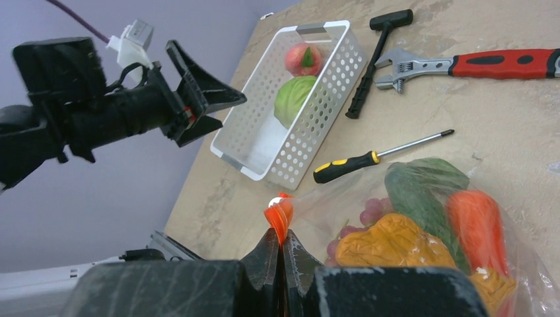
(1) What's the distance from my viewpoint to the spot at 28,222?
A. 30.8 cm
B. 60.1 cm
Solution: B
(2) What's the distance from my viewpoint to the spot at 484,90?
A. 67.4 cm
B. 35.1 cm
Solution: B
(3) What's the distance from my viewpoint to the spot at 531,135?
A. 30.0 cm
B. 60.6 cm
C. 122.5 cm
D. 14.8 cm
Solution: A
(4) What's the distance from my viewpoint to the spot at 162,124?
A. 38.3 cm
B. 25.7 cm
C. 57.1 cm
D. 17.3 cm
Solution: A
